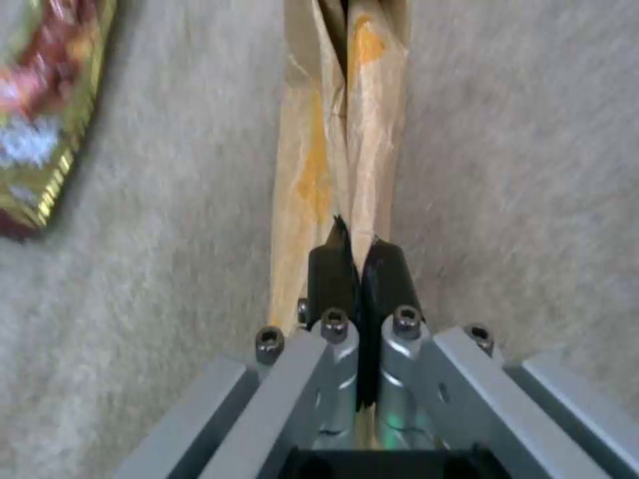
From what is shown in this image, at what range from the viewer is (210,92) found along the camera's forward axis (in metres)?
0.202

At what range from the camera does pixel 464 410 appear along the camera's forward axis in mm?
73

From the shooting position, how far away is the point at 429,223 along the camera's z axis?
0.182m

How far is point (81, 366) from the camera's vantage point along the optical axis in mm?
180

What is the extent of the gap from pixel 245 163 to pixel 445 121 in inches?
4.72

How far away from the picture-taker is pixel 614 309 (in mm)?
169

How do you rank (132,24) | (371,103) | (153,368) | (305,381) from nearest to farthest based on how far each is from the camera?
1. (305,381)
2. (371,103)
3. (153,368)
4. (132,24)

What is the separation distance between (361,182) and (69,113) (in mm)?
186

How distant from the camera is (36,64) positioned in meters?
0.205

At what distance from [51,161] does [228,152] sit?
4.14 inches

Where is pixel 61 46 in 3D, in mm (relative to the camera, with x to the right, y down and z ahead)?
(-164, -93, 204)

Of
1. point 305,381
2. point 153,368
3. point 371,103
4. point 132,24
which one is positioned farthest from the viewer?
point 132,24

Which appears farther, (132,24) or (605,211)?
(132,24)

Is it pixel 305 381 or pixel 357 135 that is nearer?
pixel 305 381

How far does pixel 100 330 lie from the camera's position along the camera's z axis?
7.20 inches

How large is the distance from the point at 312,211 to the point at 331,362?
80 millimetres

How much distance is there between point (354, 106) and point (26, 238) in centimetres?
20.6

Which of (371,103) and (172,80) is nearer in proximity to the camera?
(371,103)

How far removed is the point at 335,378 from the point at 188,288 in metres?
0.122

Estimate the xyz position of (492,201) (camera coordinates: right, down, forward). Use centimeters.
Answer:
(9.8, -1.7, 18.2)

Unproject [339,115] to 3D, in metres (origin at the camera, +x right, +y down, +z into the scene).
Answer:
(0.009, -0.042, 0.145)

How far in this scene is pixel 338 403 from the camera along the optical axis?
9.4cm

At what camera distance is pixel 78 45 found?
7.93 inches
